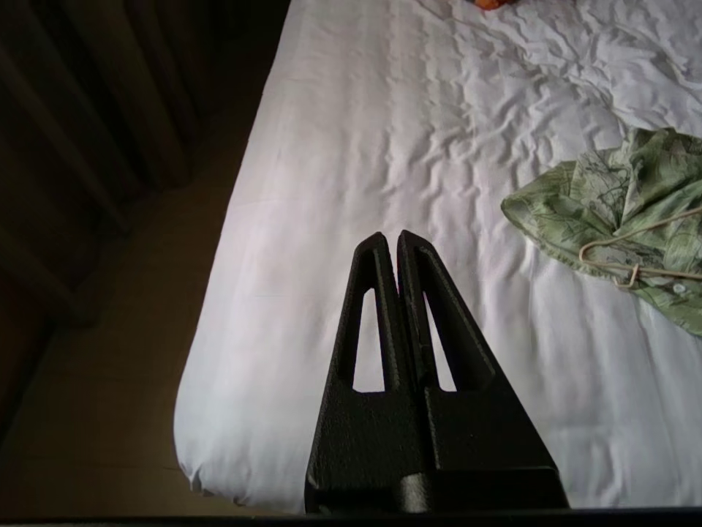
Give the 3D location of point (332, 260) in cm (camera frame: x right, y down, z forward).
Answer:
(-2.5, -0.4, 62.0)

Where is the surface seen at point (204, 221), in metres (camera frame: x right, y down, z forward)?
(-0.463, -0.132, 1.480)

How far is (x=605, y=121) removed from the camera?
0.747 metres

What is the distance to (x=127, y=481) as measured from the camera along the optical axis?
1.112 m

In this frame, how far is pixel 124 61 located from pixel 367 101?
0.715 metres

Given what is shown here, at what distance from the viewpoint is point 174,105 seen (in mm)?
1523

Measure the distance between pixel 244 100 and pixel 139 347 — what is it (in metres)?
0.999

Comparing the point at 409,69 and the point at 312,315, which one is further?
the point at 409,69

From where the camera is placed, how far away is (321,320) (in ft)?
1.867

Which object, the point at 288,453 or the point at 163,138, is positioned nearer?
the point at 288,453

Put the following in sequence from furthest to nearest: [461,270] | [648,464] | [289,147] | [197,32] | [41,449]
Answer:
[197,32]
[41,449]
[289,147]
[461,270]
[648,464]

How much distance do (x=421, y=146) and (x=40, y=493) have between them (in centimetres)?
121.0

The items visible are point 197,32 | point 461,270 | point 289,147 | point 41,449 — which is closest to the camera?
point 461,270

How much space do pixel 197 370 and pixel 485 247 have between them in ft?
1.291

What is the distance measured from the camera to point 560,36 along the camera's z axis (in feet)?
2.876

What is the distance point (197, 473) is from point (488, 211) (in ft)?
1.635

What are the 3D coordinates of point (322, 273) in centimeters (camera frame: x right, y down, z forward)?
(-3.6, 1.3, 60.8)

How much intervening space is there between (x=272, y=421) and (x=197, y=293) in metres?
0.891

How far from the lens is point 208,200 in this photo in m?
1.526

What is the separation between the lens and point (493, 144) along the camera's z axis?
28.85 inches

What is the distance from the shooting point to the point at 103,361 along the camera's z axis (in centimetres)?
130.7

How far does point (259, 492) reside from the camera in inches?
19.94

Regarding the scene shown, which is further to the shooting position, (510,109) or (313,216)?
(510,109)
